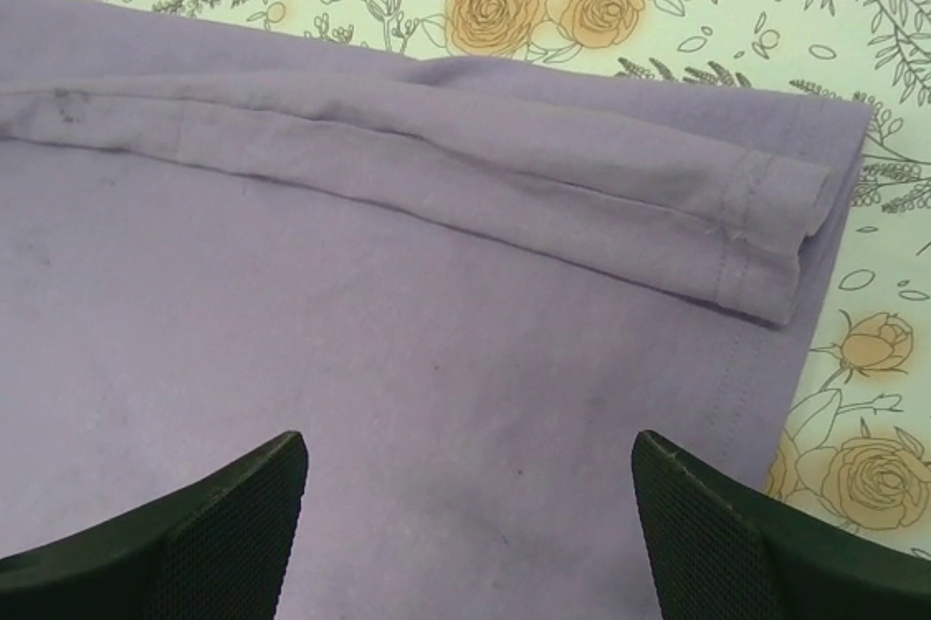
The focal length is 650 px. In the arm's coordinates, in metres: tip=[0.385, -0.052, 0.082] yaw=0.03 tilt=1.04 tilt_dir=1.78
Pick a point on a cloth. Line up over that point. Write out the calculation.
Cloth: pixel (214, 248)
Where the gripper would land: (533, 449)
Error right in the image ~ -0.131 m
Error up in the image ~ 0.081 m
Image right, in the arm's axes = (cos(yaw), sin(yaw)) = (cos(0.03), sin(0.03)) = (1.000, 0.030)
Image up, in the arm's axes = (-sin(yaw), cos(yaw)) = (-0.030, 1.000)
Move = error right * image right + error up * image up = -0.131 * (1.000, 0.030) + 0.081 * (-0.030, 1.000) = (-0.133, 0.077) m
New position = tip + move = (0.385, -0.052) + (-0.133, 0.077) = (0.252, 0.025) m
Length of the move = sqrt((-0.133)**2 + 0.077**2) = 0.154 m
Lined up to begin with (within 0.02 m)? 0.154 >= 0.02, so no
